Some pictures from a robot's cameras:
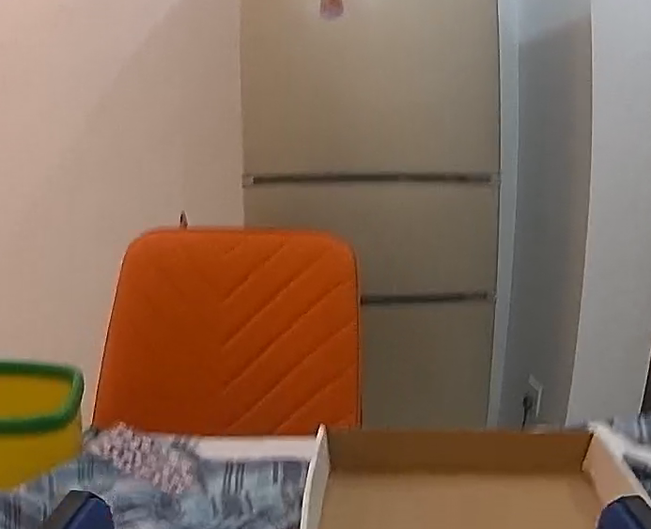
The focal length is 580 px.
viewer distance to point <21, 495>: 1.0 feet.
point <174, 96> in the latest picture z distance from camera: 5.1 feet.
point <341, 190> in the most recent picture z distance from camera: 3.7 feet.
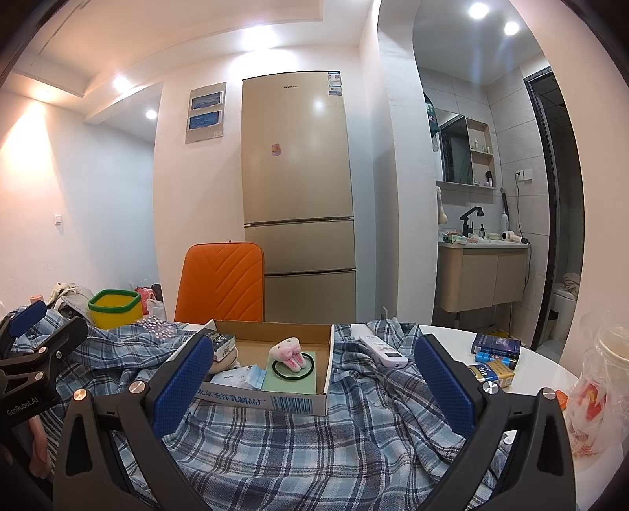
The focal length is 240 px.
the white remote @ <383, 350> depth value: 1.1 feet.
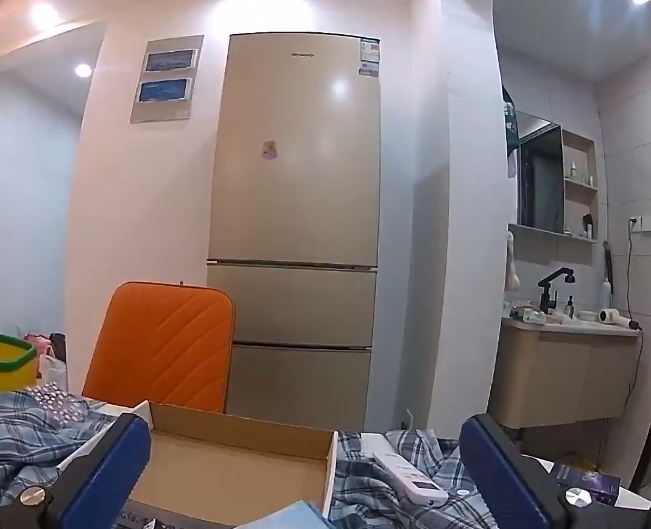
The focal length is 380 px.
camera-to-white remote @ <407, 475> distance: 1.1 feet.
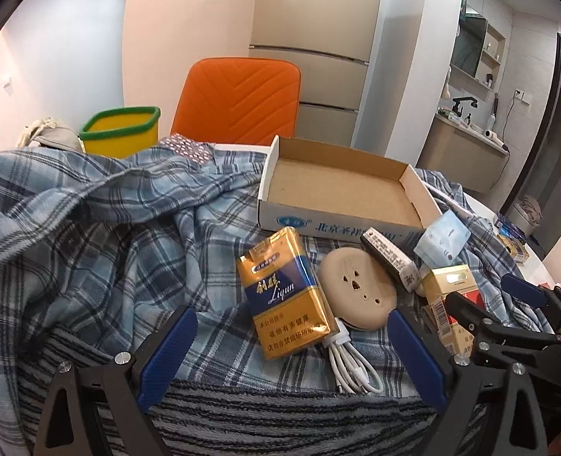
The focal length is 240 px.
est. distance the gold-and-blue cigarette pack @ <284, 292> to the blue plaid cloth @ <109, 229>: 0.6 feet.
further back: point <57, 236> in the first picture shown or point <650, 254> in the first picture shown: Point <57, 236> in the first picture shown.
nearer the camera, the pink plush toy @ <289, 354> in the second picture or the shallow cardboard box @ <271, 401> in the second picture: The shallow cardboard box.
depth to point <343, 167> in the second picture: 3.5 feet.
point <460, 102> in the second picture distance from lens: 4.7 feet.
